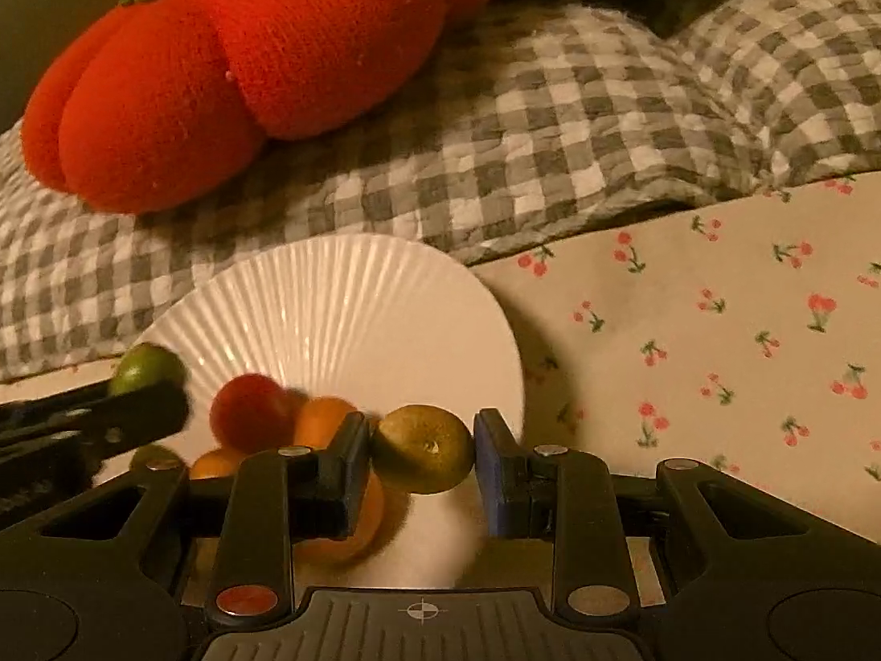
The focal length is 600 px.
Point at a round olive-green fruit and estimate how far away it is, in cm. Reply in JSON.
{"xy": [426, 449], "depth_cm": 12.7}
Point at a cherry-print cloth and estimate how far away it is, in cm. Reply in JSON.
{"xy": [786, 353], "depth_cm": 20.6}
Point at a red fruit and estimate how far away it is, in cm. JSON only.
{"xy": [252, 409], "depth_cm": 24.1}
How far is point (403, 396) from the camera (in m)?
0.240
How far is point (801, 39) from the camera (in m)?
0.276
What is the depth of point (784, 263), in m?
0.225
